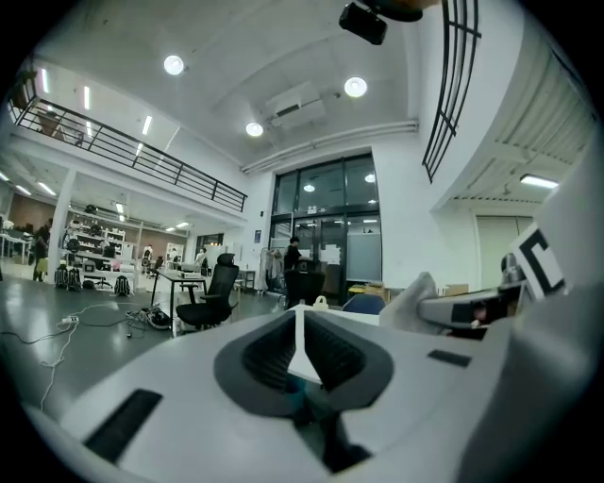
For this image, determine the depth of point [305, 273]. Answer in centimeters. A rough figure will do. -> The depth is 166 cm.
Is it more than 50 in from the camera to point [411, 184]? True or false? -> True
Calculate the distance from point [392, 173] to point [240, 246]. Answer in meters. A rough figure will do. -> Around 5.29 m, point to point.
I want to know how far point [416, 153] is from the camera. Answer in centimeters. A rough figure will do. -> I'd estimate 278 cm.
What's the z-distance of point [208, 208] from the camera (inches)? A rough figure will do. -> Its depth is about 148 in.
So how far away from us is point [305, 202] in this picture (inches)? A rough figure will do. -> I'd estimate 179 in.
